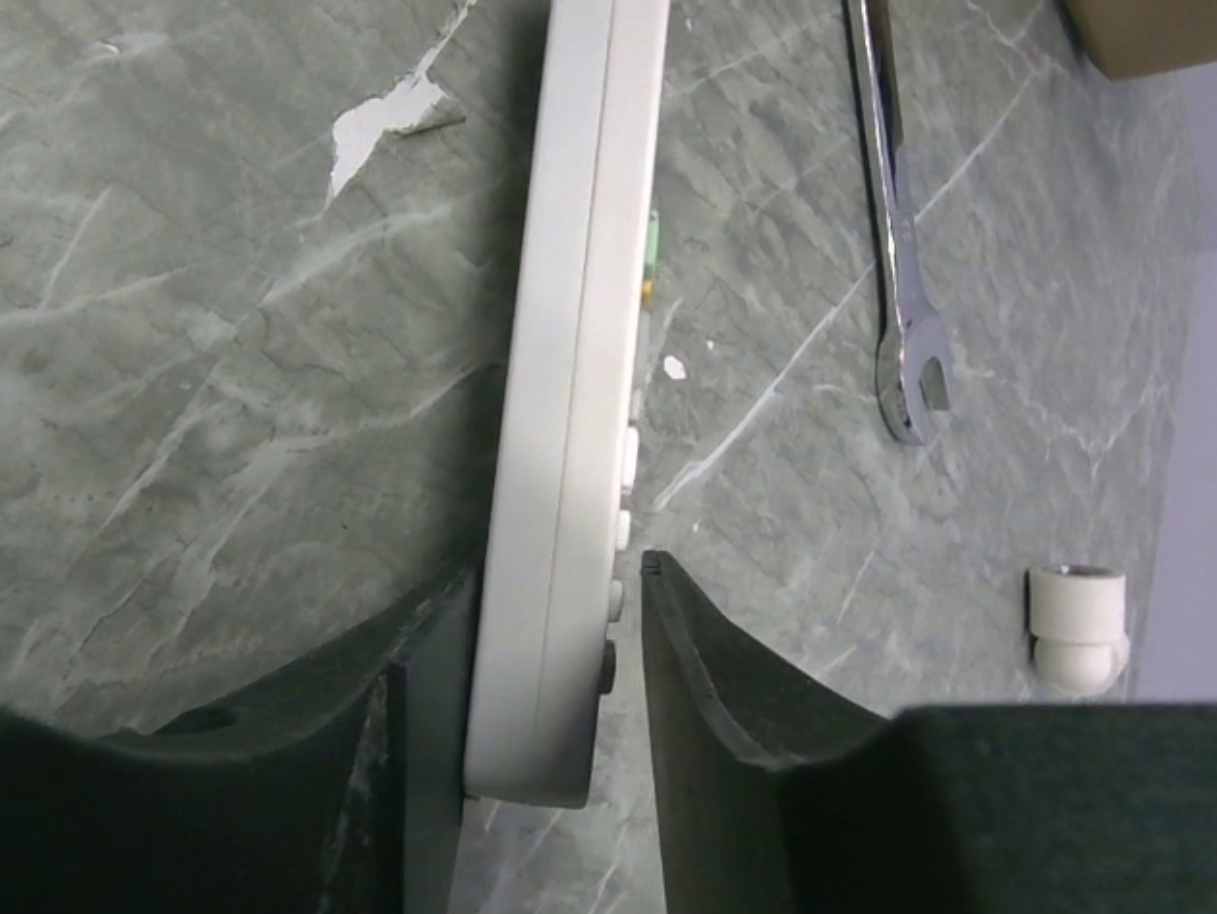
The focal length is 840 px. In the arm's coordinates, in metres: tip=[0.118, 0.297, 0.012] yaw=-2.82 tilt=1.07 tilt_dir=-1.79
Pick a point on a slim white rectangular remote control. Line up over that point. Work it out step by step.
Slim white rectangular remote control: pixel (551, 594)
Spot straight below the gripper: (507, 557)
Gap right in the image ≈ -0.014 m (as if seen from straight overhead; perspective puts the point's pixel right of the landing spot)
Gap up in the image ≈ -0.001 m
Image right, in the arm's axes = (cos(yaw), sin(yaw)) = (cos(-2.82), sin(-2.82)) = (-0.949, -0.316)
Image up, in the arm's axes = (-sin(yaw), cos(yaw)) = (0.316, -0.949)
Move = gap right × image right + gap up × image up = -0.014 × (-0.949, -0.316) + (-0.001) × (0.316, -0.949) = (0.013, 0.005) m
Target = tip + move = (0.118, 0.297) + (0.013, 0.005) = (0.131, 0.302) m
Distance to move = √(0.013² + 0.005²) = 0.014 m
Lined up to begin with (within 0.02 m)? 0.014 < 0.02, so yes
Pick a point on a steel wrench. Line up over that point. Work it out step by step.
Steel wrench: pixel (916, 356)
Spot straight below the gripper: (507, 557)
Gap right in the image ≈ 0.166 m
Gap up in the image ≈ 0.049 m
Image right, in the arm's axes = (cos(yaw), sin(yaw)) = (cos(-2.82), sin(-2.82)) = (-0.949, -0.316)
Image up, in the arm's axes = (-sin(yaw), cos(yaw)) = (0.316, -0.949)
Move = gap right × image right + gap up × image up = 0.166 × (-0.949, -0.316) + 0.049 × (0.316, -0.949) = (-0.142, -0.099) m
Target = tip + move = (0.118, 0.297) + (-0.142, -0.099) = (-0.024, 0.198) m
Distance to move = √((-0.142)² + (-0.099)²) = 0.173 m
Lined up to begin with (within 0.02 m)? 0.173 ≥ 0.02, so no
